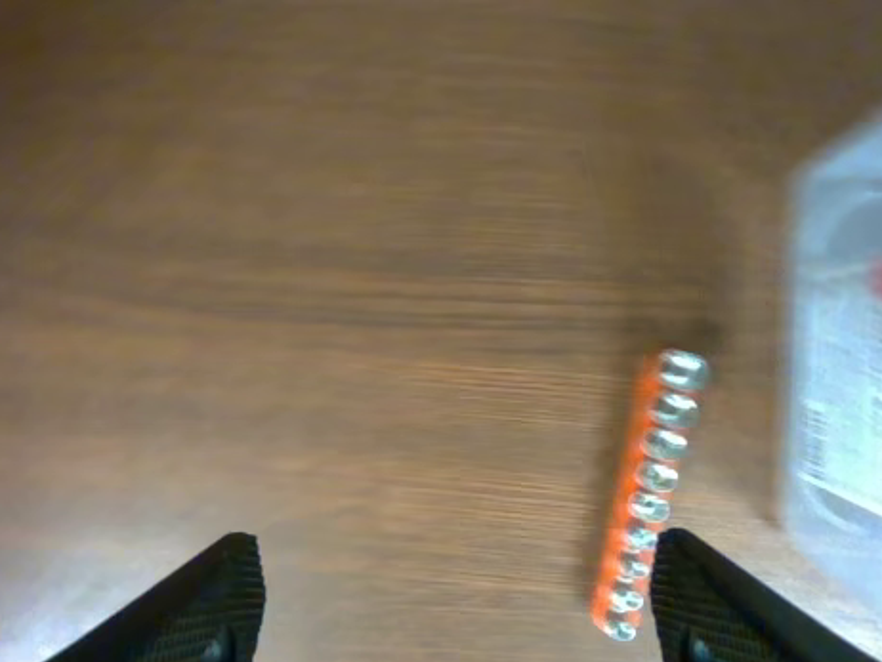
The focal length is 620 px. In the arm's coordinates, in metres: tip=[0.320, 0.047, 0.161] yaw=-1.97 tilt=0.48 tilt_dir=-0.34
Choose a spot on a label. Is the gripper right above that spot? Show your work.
Label: pixel (856, 296)
Where the gripper would land: (469, 431)
Error right in the picture ≈ 0.152 m
Error up in the picture ≈ 0.057 m
Picture right, in the arm's axes = (cos(yaw), sin(yaw)) = (cos(-1.97), sin(-1.97)) = (-0.389, -0.921)
Picture up, in the arm's axes = (-sin(yaw), cos(yaw)) = (0.921, -0.389)
Move = error right · picture right + error up · picture up = 0.152 · (-0.389, -0.921) + 0.057 · (0.921, -0.389) = (-0.007, -0.162) m
Goal = tip + move = (0.320, 0.047) + (-0.007, -0.162) = (0.313, -0.115) m
Length of the move = √((-0.007)² + (-0.162)²) = 0.162 m
Lined up (within 0.02 m)? 0.162 ≥ 0.02, so no
